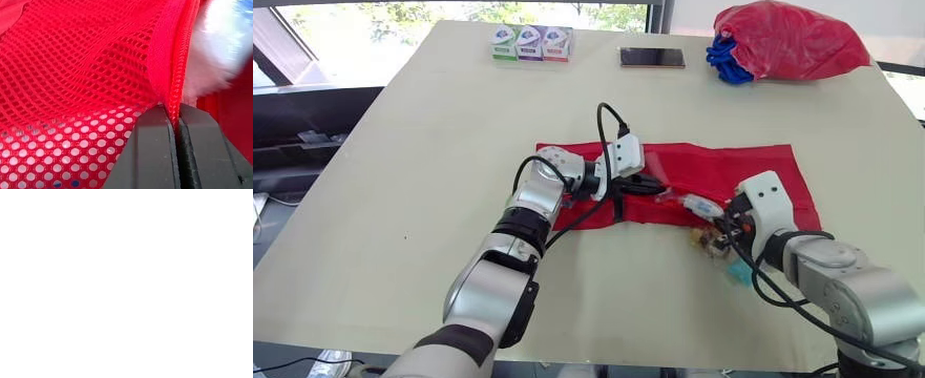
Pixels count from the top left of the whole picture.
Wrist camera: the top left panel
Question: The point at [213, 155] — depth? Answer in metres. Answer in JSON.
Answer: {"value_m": 0.067}

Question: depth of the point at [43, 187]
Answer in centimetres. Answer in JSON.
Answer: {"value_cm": 10.1}

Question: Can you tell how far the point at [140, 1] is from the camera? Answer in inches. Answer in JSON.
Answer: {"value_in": 6.6}

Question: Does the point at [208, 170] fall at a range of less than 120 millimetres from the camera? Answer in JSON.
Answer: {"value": true}

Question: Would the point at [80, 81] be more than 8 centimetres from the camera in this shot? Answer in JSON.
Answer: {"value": true}

